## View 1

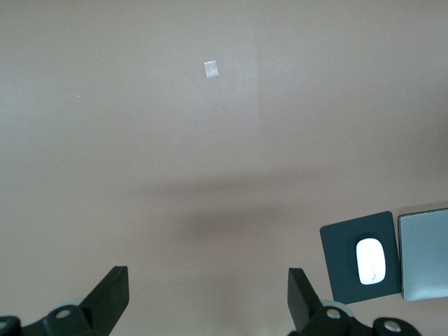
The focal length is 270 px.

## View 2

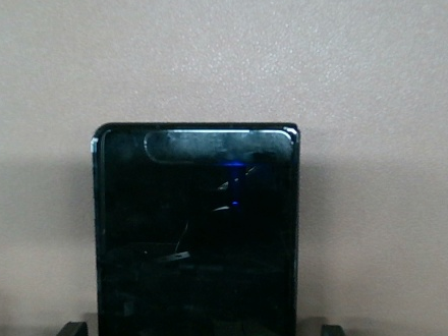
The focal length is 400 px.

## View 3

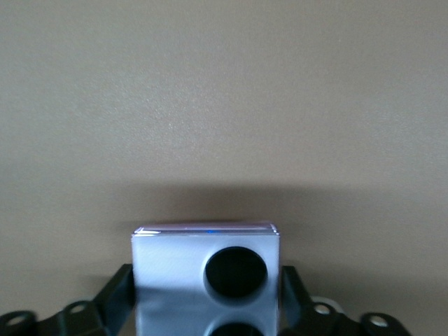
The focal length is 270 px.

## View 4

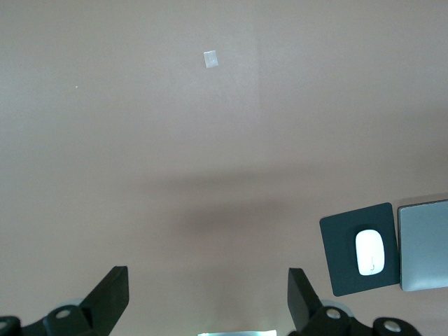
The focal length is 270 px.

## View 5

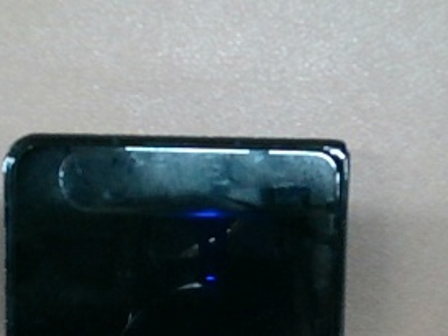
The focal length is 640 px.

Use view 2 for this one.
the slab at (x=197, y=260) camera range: 13 centimetres
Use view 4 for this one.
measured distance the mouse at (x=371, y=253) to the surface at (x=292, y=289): 56 centimetres
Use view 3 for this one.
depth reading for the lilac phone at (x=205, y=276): 13 centimetres
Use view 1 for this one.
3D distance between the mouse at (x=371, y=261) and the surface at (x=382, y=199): 14 centimetres
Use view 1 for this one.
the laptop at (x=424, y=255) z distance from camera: 60 centimetres
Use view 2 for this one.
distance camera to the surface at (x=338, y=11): 14 centimetres
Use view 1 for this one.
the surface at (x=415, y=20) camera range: 52 centimetres
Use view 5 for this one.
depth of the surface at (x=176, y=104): 14 centimetres
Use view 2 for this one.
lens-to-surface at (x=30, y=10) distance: 14 centimetres
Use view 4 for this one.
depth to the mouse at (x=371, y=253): 60 centimetres
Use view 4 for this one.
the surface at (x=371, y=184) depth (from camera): 58 centimetres
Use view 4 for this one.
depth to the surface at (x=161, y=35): 53 centimetres
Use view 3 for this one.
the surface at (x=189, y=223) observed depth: 15 centimetres
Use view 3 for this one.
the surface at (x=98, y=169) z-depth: 15 centimetres
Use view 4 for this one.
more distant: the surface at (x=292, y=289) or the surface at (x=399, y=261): the surface at (x=399, y=261)
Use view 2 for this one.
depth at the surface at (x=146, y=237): 13 centimetres
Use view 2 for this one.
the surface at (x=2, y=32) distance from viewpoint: 14 centimetres
